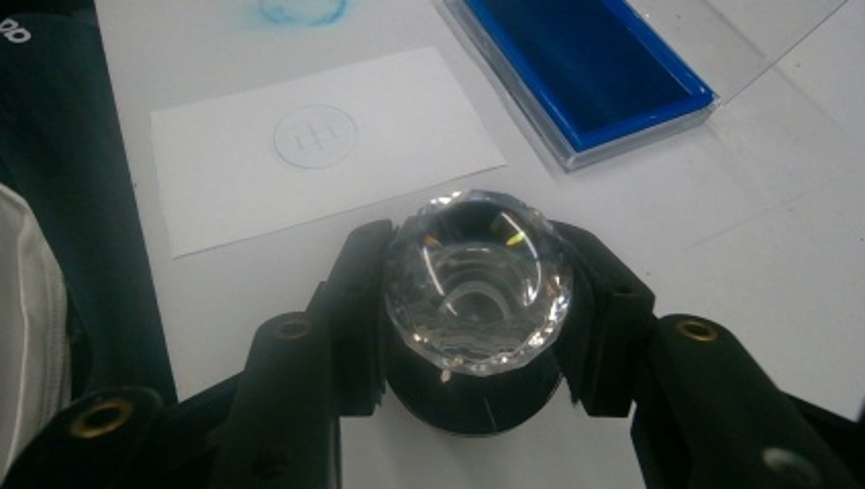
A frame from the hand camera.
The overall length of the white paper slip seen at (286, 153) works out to 0.15m.
